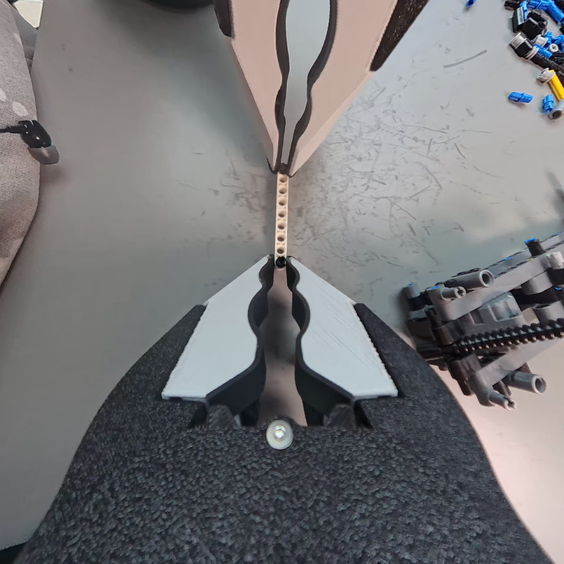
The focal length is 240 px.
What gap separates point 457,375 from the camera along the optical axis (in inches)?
4.11

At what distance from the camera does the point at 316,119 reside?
11.8 centimetres

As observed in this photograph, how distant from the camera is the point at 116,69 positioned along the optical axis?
0.161 metres

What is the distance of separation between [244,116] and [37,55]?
139mm

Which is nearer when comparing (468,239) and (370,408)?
(370,408)

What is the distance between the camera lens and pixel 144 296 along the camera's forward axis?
0.145 m

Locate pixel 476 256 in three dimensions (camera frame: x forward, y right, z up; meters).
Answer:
(0.171, 0.141, 0.019)

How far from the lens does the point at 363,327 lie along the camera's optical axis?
0.279 feet

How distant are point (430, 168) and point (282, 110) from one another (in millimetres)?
122

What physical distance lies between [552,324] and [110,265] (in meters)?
0.216

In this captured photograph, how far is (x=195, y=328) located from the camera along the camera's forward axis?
0.084 metres

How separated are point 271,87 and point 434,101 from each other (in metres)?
0.154

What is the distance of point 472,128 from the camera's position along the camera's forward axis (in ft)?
0.607

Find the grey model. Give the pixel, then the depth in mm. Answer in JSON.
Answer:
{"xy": [488, 329], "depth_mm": 111}

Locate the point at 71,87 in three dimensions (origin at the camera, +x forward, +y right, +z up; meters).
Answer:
(0.156, -0.138, 0.128)

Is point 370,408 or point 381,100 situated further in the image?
point 381,100

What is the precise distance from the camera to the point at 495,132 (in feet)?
0.612

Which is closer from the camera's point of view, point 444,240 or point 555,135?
point 444,240
